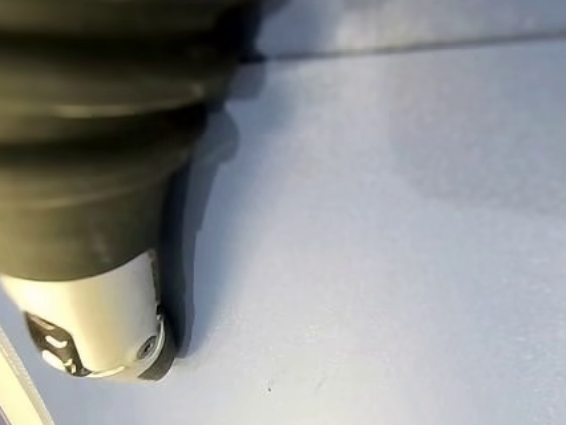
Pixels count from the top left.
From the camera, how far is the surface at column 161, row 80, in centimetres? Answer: 7.7 cm
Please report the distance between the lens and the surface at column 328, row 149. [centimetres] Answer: 9.7 cm
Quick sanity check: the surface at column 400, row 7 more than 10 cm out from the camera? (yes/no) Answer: no
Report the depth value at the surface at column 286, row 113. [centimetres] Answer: 10.2 cm
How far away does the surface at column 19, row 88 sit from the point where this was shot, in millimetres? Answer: 74 mm
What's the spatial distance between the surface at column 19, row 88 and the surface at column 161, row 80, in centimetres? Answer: 2.4 cm
